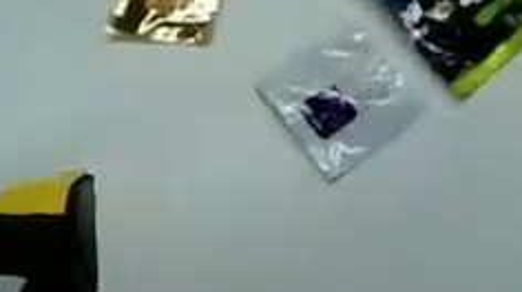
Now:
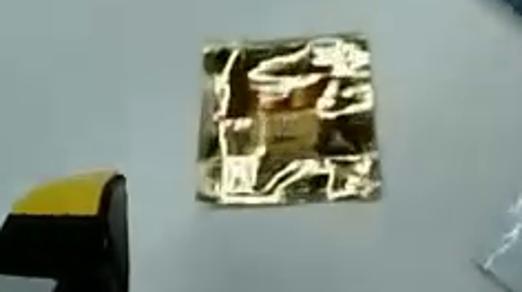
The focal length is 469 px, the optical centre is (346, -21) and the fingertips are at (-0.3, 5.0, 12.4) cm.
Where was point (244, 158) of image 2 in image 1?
[138, 15]
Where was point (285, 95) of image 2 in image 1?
out of view
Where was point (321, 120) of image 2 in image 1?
[186, 1]
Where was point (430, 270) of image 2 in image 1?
[228, 90]
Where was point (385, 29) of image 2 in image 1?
out of view
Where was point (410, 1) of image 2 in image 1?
out of view
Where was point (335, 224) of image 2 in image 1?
[179, 56]
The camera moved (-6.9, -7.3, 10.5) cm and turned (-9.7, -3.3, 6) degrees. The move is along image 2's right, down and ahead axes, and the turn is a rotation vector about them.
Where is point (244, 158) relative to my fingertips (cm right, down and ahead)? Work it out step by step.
In image 1: (138, 15)
Lens distortion: noticeable, but triangulation still works here
Corrected for the turn = (138, 15) rotated by (9.7, 3.3, -6) degrees = (171, -45)
Disparity in y = -45 - 158 = -203 px
Pixels from centre = -45 - (-21) = -24 px
Depth = (focal length * move down - pixels from centre * move ahead) / disparity = (469 * (-7.3) - (-24) * 10.5) / (-203) = (-3423.7 - (-252)) / (-203) = -3171.7 / (-203) = 15.6 cm
Right of the camera ~ -3.6 cm
Down from the camera ~ 6.4 cm
From the fingertips = (right, down, depth) - fingertips = (-3.6, 6.4, 15.6) - (-0.3, 5.0, 12.4) = (-3.3, 1.4, 3.2) cm
Between the fingers? no
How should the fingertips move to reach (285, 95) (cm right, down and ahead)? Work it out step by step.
In image 1: out of view, so can't triangulate
Depth by eye ~ 16.6 cm
Right of the camera = (x - centre x) * depth / focal length = (285 - 346) * 16.6 / 469 = -2.2 cm
Down from the camera = (y - centre y) * depth / focal length = (95 - (-21)) * 16.6 / 469 = 4.1 cm
From the fingertips = (right, down, depth) - fingertips = (-2.2, 4.1, 16.6) - (-0.3, 5.0, 12.4) = (-1.9, -0.9, 4.2) cm
Between the fingers? no
